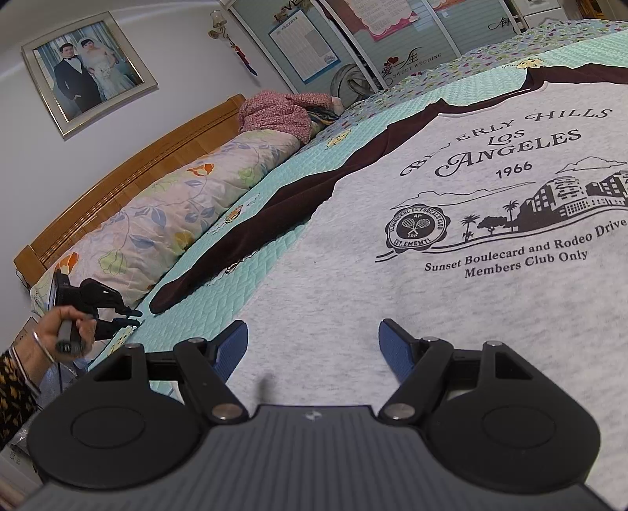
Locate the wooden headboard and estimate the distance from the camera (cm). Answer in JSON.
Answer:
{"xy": [117, 173], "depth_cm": 117.7}

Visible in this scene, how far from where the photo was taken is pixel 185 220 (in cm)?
80.7

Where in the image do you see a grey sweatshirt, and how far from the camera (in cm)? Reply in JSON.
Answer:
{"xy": [431, 298], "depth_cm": 13.4}

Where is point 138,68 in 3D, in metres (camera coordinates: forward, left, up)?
(1.368, 1.191, 1.264)

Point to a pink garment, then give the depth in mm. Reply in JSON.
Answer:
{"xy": [283, 114], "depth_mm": 1245}

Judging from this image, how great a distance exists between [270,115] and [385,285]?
1.301 metres

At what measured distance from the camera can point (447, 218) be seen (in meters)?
0.174

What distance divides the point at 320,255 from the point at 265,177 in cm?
91.0

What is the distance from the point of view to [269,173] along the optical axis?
1.076 meters

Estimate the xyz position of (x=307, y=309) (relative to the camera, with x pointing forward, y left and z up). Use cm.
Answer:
(19.1, 0.7, -3.4)

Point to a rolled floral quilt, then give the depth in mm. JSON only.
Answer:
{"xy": [165, 219], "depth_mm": 760}

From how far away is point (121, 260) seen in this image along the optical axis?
654mm

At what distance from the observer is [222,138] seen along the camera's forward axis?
1629 mm

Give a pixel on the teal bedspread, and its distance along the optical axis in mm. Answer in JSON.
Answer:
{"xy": [204, 314], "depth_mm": 331}

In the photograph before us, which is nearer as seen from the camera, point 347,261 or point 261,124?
point 347,261

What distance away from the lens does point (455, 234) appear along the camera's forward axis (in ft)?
0.518

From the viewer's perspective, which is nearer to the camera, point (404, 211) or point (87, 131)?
point (404, 211)

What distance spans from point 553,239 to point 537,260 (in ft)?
0.051

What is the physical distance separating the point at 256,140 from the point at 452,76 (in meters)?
0.793

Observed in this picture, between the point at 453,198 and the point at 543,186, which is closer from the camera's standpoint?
the point at 543,186

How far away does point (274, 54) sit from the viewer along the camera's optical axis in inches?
86.47

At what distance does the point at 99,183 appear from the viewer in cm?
110.9

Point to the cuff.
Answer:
(165, 300)
